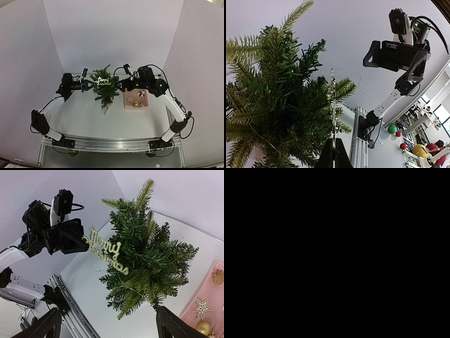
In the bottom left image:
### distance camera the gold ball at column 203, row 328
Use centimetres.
roughly 26.6 cm

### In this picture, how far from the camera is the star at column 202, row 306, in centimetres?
roughly 33.2 cm

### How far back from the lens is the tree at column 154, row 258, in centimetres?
roughly 21.4 cm

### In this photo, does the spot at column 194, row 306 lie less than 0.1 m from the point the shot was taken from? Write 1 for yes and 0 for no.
0

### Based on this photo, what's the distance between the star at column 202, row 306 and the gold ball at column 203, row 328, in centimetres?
roughly 9.1 cm

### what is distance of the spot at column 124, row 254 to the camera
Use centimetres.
roughly 23.3 cm

